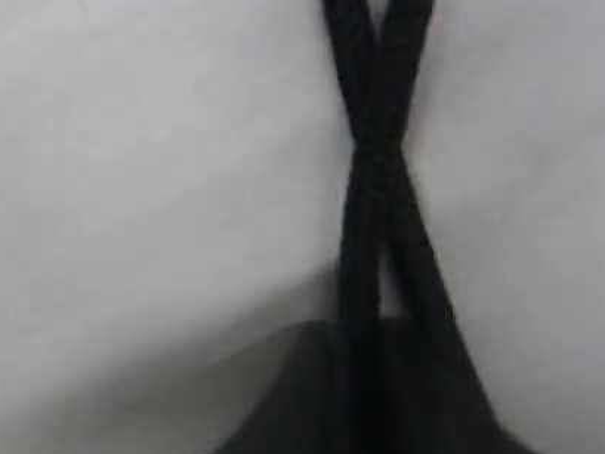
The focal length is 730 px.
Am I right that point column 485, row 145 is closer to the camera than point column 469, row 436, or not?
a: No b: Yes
a
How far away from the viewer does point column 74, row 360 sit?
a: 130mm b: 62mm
a
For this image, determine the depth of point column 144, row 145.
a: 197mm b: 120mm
b
